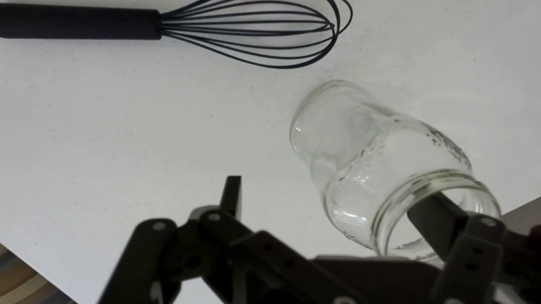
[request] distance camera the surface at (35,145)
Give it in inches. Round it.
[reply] 11
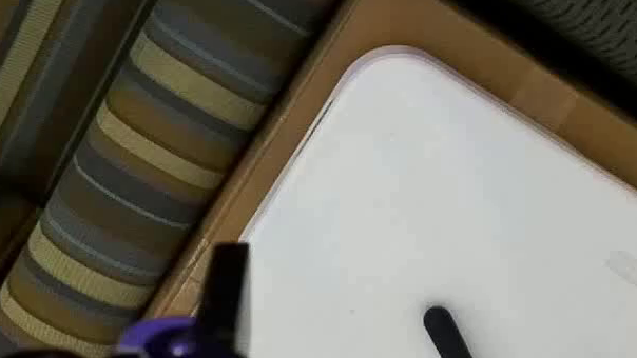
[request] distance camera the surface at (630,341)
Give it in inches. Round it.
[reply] 26
